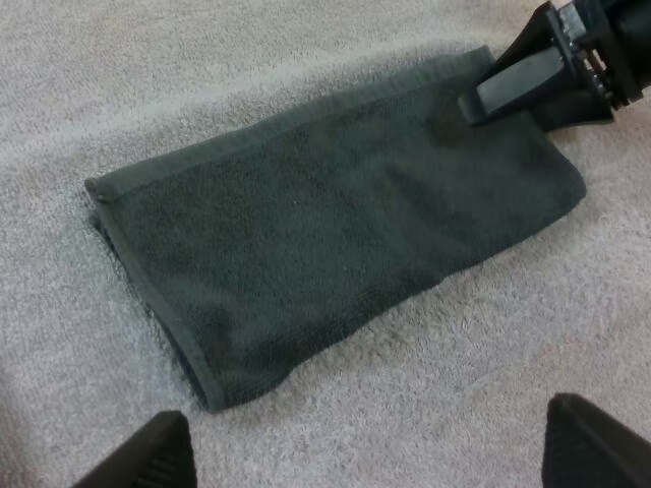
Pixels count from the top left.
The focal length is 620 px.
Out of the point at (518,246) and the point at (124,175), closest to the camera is the point at (124,175).
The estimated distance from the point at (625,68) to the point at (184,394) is 29.5 cm.
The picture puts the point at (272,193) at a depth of 34.4 cm.
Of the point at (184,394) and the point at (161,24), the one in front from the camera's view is the point at (184,394).
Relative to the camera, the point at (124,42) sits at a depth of 35.0 cm.
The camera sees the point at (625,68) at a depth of 35.1 cm.
